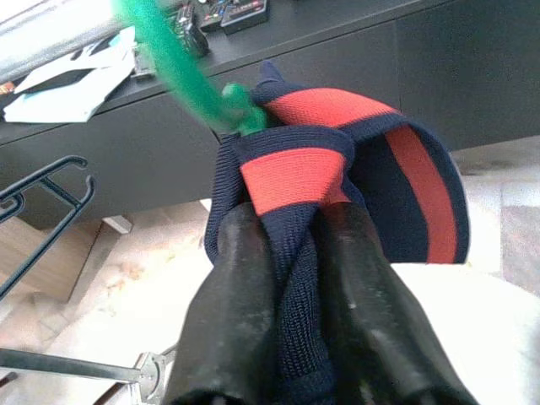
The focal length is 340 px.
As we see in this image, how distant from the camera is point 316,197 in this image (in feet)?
0.241

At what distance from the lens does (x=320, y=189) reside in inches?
2.91

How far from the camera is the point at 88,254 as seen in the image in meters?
1.232

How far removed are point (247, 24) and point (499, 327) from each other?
0.749m

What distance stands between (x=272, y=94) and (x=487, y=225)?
878 millimetres

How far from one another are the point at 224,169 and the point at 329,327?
4.5cm

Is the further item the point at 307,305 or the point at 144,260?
the point at 144,260

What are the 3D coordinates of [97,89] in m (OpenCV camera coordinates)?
(-0.332, -0.217, 0.640)

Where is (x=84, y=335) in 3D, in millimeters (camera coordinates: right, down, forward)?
(-574, 408, 1033)

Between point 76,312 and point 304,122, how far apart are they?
49.79 inches

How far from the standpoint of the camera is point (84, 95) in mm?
636

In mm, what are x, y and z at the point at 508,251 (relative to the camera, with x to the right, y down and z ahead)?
(524, 108, 745)

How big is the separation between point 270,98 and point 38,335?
1.357 metres

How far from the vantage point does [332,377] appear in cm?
6.3

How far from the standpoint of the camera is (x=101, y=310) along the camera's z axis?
3.495ft

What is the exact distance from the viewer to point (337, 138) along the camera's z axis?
78mm

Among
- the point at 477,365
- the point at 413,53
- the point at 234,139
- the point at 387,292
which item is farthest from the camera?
the point at 477,365

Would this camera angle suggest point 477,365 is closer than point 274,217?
No

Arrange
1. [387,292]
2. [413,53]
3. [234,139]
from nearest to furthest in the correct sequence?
[387,292] → [234,139] → [413,53]

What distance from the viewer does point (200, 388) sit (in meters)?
0.057

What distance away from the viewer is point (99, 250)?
1248 millimetres
